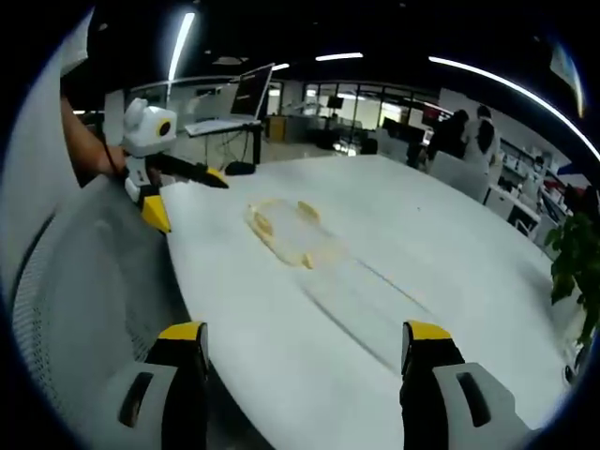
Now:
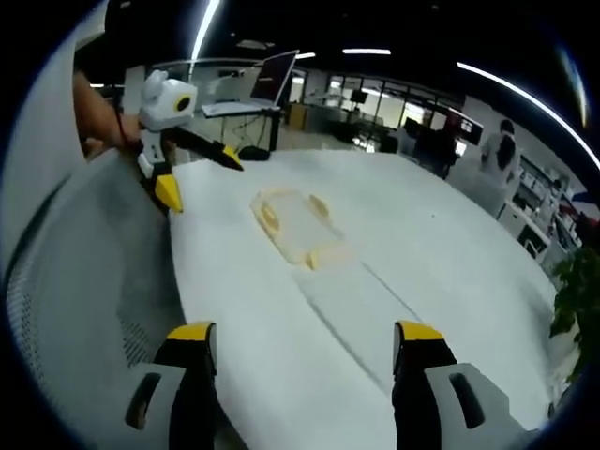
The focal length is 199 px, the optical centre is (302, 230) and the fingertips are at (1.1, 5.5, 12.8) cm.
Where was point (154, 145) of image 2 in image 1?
[139, 170]
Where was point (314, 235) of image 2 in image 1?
[307, 238]
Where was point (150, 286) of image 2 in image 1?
[155, 296]
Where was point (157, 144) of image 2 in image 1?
[142, 169]
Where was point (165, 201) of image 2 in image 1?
[152, 222]
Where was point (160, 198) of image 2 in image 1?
[147, 220]
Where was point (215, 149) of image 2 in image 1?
[199, 171]
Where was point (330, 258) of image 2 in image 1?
[325, 257]
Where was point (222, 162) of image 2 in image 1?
[207, 182]
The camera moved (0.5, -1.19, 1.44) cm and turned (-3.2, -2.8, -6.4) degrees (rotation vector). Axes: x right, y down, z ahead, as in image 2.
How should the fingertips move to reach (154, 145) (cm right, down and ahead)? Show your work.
Match in image 1: (139, 170)
Lens distortion: too large to triangulate
Estimated depth ~ 18.7 cm
Right of the camera ~ -19.3 cm
Down from the camera ~ -11.0 cm
Offset = (right, down, depth) - fingertips = (-19.3, -11.0, 18.7) - (1.1, 5.5, 12.8) = (-20.4, -16.5, 5.9) cm
Between the fingers? no
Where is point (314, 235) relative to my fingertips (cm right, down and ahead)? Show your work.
Match in image 1: (307, 238)
Lens distortion: small
With the camera's turn undone = (307, 238) rotated by (3.2, 2.8, 6.4) degrees = (316, 228)
Shift in y = 228 - 235 = -7 px, too small to triangulate
Estimated depth ~ 32.3 cm
Right of the camera = (x - centre x) * depth / focal length = (314 - 302) * 32.3 / 199 = 1.9 cm
Down from the camera = (y - centre y) * depth / focal length = (235 - 230) * 32.3 / 199 = 0.8 cm
Offset = (right, down, depth) - fingertips = (1.9, 0.8, 32.3) - (1.1, 5.5, 12.8) = (0.8, -4.7, 19.5) cm
Between the fingers? no
